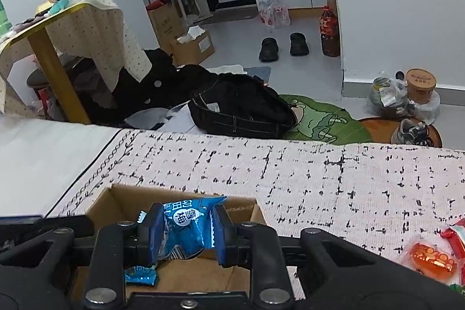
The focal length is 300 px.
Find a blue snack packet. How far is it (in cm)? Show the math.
Location: (188, 233)
Edges: (189, 258), (194, 198)
Apparent span = sqrt((194 - 189)^2 + (258 - 198)^2) = 60 px
Real span: about 2.6 cm
Depth = focal length * real span / apparent span = 300 * 2.6 / 60 = 13.0 cm
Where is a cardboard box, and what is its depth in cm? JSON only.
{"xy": [166, 20], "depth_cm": 186.3}
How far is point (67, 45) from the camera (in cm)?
124.2
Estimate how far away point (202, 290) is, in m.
0.259
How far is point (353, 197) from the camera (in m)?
0.283
